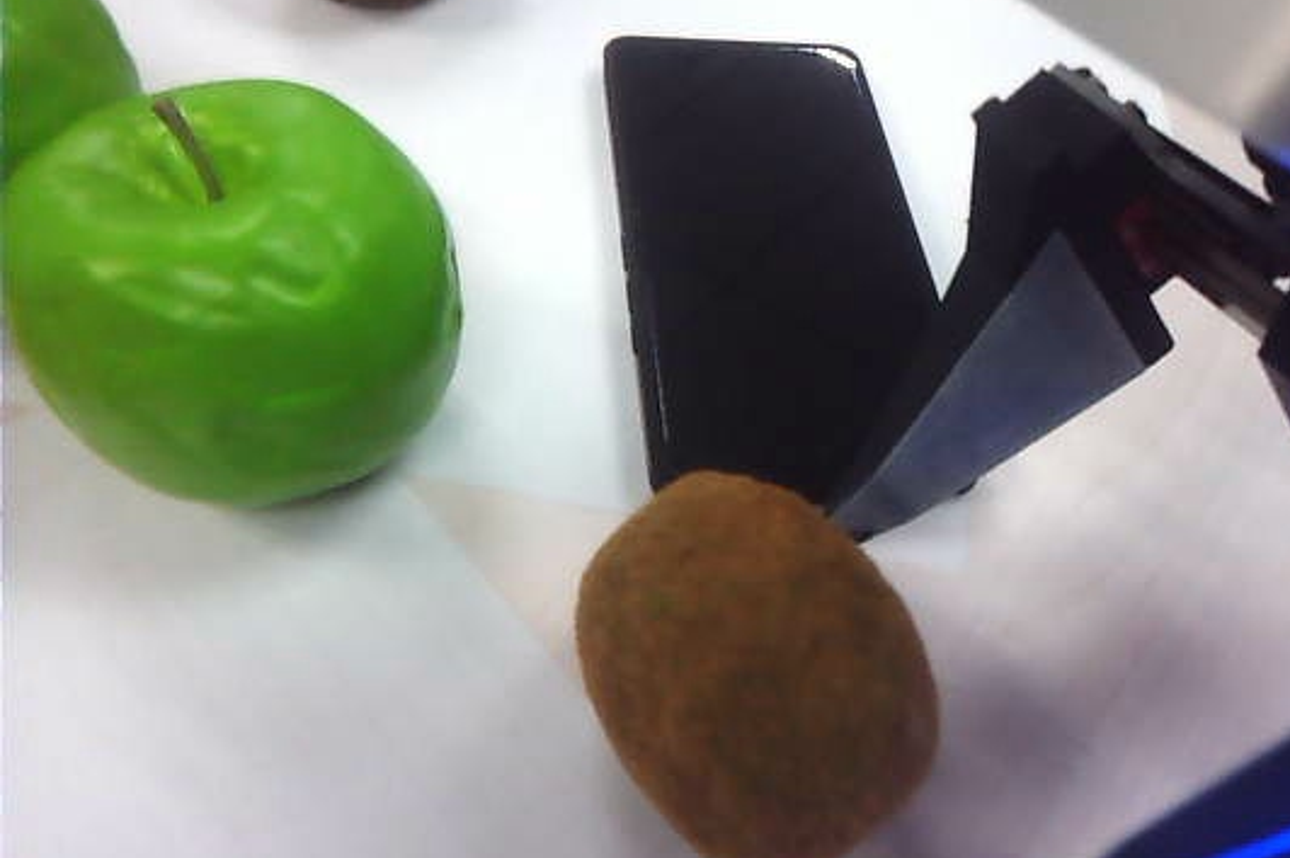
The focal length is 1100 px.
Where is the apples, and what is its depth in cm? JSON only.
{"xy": [229, 284], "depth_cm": 18.2}
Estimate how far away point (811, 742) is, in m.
0.17
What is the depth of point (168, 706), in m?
0.20
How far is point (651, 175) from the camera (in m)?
0.30
